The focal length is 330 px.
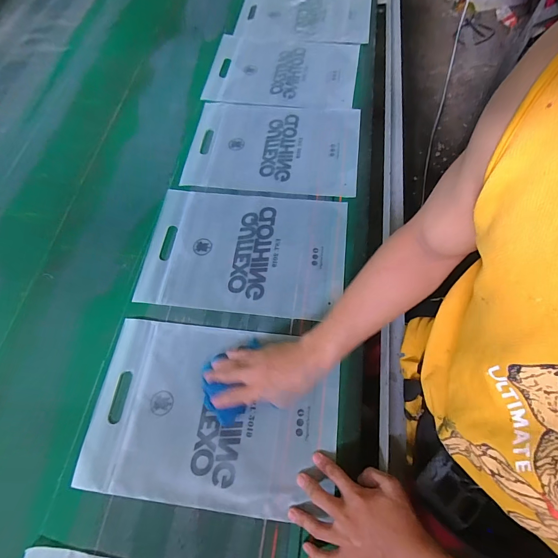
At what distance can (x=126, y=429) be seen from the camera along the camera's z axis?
1.615ft

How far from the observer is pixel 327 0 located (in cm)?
93.3

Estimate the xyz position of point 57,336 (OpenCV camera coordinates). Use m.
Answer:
(-0.375, 0.097, 0.554)

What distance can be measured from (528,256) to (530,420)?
5.51 inches

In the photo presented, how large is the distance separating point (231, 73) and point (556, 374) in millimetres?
893

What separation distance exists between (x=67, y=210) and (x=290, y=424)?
61.6 cm

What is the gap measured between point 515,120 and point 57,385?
652mm

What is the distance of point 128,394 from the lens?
516 millimetres

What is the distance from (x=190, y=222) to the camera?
64.1 cm

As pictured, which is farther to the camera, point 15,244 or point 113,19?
point 113,19

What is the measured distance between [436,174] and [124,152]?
1553mm

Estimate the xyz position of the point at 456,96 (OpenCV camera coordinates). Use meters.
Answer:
(1.027, -1.054, 1.892)

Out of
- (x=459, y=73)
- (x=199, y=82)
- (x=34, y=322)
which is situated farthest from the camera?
(x=459, y=73)

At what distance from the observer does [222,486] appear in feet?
1.491

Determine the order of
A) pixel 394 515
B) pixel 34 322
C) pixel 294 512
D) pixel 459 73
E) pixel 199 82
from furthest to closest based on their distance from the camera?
pixel 459 73
pixel 199 82
pixel 34 322
pixel 294 512
pixel 394 515

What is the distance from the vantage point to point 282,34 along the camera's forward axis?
861 millimetres

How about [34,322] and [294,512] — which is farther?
[34,322]

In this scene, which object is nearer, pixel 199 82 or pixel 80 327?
pixel 80 327

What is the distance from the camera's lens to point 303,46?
845 millimetres

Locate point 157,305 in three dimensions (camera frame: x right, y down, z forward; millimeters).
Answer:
(-213, 46, 573)

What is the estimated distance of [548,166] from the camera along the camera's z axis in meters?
0.184

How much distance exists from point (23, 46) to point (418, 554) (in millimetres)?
1373

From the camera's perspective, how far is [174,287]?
587 millimetres
